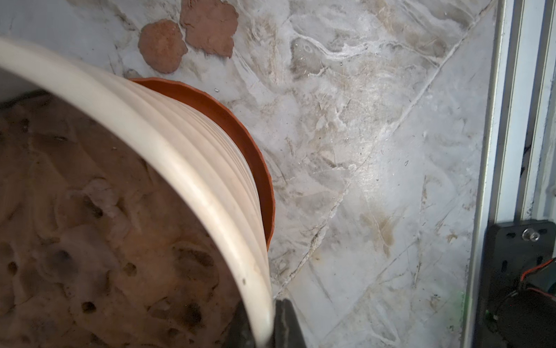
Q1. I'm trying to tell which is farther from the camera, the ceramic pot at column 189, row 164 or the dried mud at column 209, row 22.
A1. Farther: the dried mud

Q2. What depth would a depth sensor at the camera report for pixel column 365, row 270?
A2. The depth is 26.9 centimetres.

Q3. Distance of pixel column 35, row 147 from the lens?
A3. Maybe 9.3 centimetres.

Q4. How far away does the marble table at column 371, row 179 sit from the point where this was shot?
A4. 25.0 centimetres or so.

